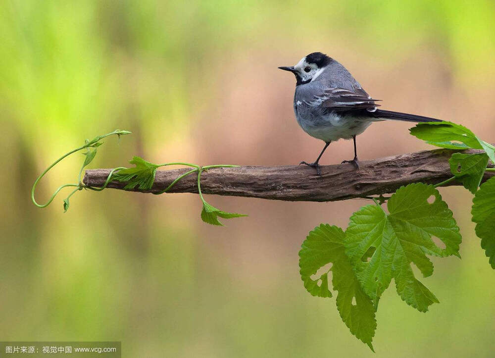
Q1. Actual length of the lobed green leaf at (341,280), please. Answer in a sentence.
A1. The true length of the lobed green leaf at (341,280), not its pixel size, is 13.2 cm.

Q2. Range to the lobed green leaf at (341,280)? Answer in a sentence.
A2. From where the picture was taken, the lobed green leaf at (341,280) is about 66.4 cm away.

